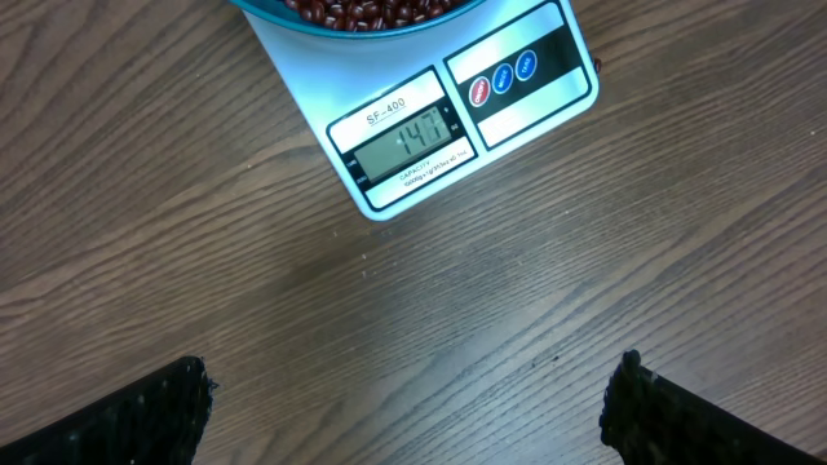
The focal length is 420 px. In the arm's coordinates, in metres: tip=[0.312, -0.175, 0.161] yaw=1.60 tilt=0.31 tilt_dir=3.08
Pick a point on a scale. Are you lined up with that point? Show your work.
Scale: pixel (423, 102)
Where the gripper would land: (406, 248)
Offset right in the image ~ 0.007 m
Offset up in the image ~ 0.085 m
Image right, in the arm's axes = (cos(yaw), sin(yaw)) = (cos(1.60), sin(1.60)) = (-0.029, 1.000)
Image up, in the arm's axes = (-sin(yaw), cos(yaw)) = (-1.000, -0.029)
Move = offset right * image right + offset up * image up = 0.007 * (-0.029, 1.000) + 0.085 * (-1.000, -0.029) = (-0.085, 0.005) m
Target = tip + move = (0.312, -0.175) + (-0.085, 0.005) = (0.227, -0.170) m
Length of the move = sqrt((-0.085)**2 + 0.005**2) = 0.085 m
Lined up (within 0.02 m)? 0.085 >= 0.02, so no
